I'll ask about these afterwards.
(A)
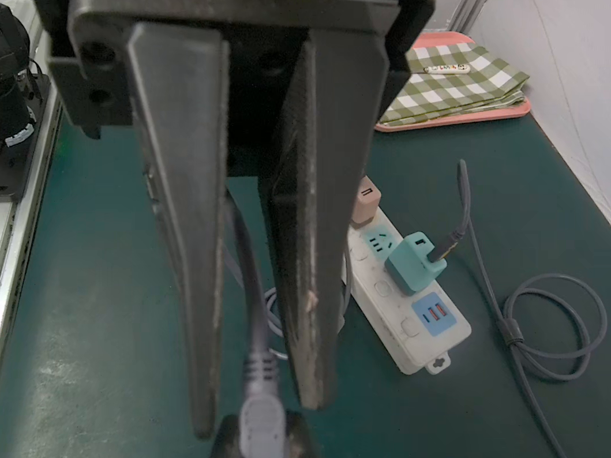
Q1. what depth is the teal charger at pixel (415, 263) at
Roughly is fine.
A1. About 16 in.

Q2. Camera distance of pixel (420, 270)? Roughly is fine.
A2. About 16 in.

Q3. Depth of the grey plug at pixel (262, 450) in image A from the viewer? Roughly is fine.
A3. About 3 in.

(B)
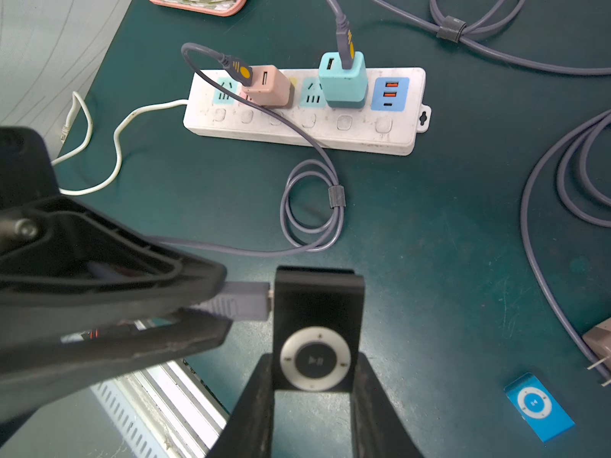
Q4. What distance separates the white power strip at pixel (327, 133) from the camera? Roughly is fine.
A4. About 11 in.

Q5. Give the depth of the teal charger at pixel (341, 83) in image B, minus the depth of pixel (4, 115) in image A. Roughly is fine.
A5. -5 in.

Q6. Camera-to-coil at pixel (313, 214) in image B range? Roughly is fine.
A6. About 12 in.

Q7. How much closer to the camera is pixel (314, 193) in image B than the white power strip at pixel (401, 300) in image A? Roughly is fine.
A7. 4 in.

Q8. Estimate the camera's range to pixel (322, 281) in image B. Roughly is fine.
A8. About 3 in.

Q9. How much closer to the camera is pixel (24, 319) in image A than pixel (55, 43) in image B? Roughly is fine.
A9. 4 in.

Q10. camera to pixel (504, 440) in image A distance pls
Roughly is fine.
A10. About 15 in.

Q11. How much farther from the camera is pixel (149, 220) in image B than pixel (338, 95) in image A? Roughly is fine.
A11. 12 in.

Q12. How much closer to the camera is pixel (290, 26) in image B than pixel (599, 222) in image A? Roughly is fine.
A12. 11 in.

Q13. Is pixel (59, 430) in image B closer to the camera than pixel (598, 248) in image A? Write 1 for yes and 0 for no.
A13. 1

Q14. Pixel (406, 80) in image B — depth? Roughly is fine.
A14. About 10 in.

